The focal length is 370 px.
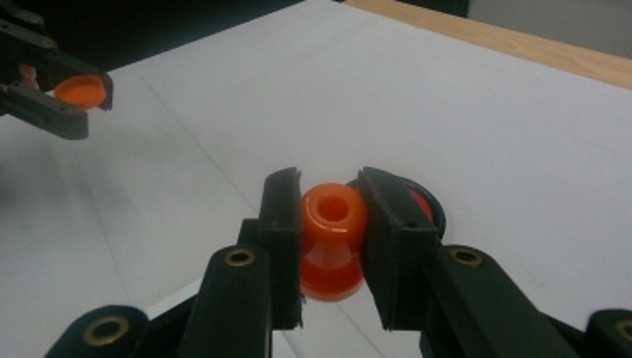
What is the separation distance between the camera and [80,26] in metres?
0.425

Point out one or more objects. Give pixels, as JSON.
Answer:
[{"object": "red disc", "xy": [426, 207]}]

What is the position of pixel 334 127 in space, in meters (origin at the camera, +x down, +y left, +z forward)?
(-0.043, -0.015, 0.312)

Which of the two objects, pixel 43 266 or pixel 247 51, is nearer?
pixel 43 266

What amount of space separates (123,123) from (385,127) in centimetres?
24.8

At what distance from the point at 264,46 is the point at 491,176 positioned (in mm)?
307

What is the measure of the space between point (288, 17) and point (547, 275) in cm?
44.4

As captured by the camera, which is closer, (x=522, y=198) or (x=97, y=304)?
(x=97, y=304)

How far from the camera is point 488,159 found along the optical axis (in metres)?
0.265

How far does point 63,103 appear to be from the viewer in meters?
0.196

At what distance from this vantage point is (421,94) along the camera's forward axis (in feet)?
1.098

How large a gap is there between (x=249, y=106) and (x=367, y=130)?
0.118 meters

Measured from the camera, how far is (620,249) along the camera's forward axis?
204mm

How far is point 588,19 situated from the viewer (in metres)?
1.387

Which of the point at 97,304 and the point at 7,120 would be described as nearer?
the point at 97,304

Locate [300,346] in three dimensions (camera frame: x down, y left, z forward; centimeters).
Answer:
(8.2, 0.8, 18.0)

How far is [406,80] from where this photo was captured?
13.98 inches

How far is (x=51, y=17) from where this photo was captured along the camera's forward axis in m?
0.404
